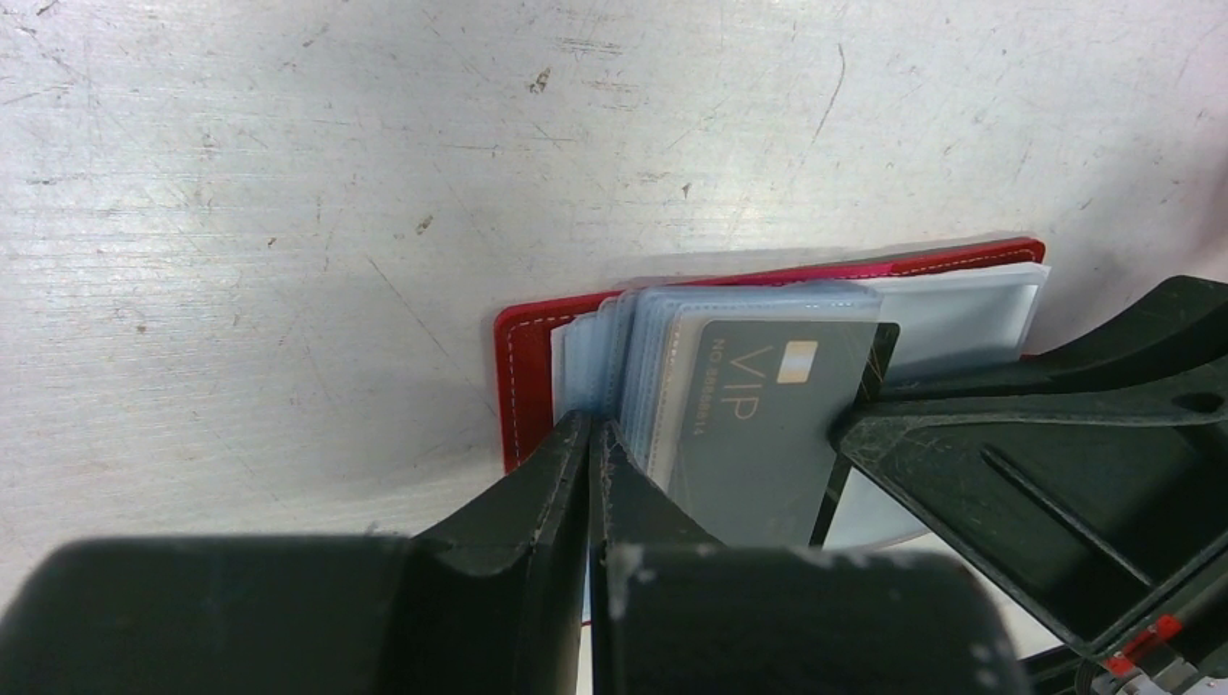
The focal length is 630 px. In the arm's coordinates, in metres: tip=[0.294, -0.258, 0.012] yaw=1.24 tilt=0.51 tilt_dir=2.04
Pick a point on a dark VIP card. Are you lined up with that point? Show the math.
Dark VIP card: at (782, 375)
Spot straight below the gripper: (581, 412)
Error right in the image ≈ 0.046 m
Error up in the image ≈ 0.010 m
Image right, in the arm's axes = (cos(yaw), sin(yaw)) = (cos(1.24), sin(1.24)) = (0.325, 0.946)
Image up, in the arm's axes = (-sin(yaw), cos(yaw)) = (-0.946, 0.325)
Move = error right * image right + error up * image up = 0.046 * (0.325, 0.946) + 0.010 * (-0.946, 0.325) = (0.005, 0.047) m
New position = tip + move = (0.294, -0.258) + (0.005, 0.047) = (0.299, -0.211) m
Distance to move = sqrt(0.005^2 + 0.047^2) = 0.047 m
Lined up (within 0.02 m)? 0.047 >= 0.02, so no
